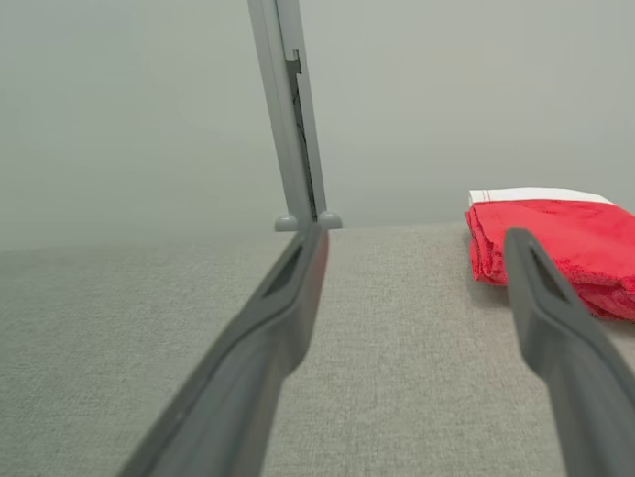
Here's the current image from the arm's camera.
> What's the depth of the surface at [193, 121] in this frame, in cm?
70.0
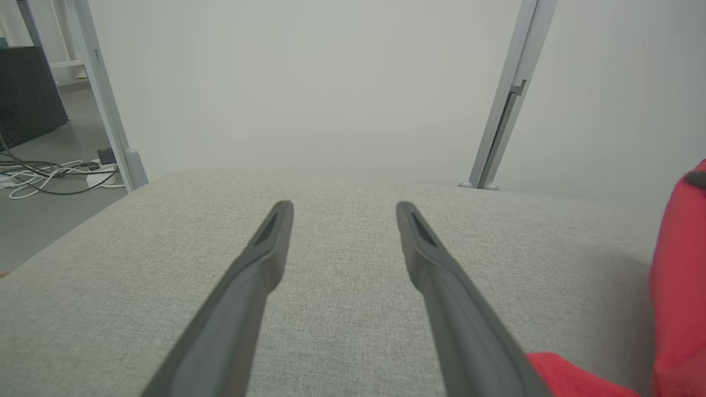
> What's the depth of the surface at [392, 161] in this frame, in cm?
70.2
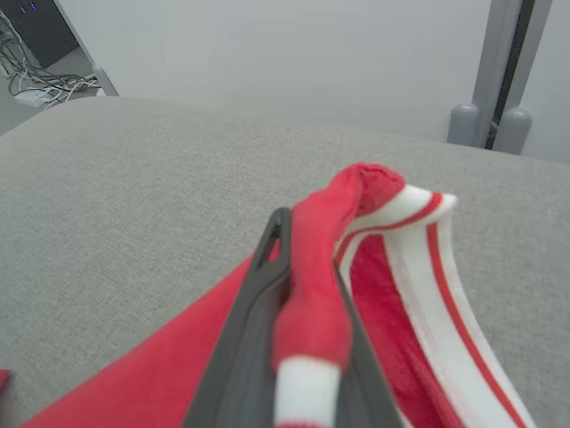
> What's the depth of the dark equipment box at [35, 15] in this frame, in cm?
164.2
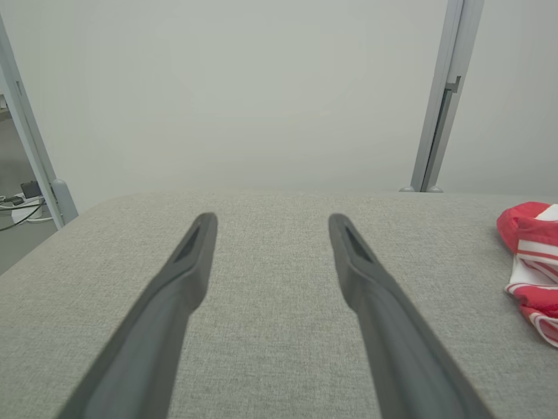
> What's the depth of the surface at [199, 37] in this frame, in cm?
60.5
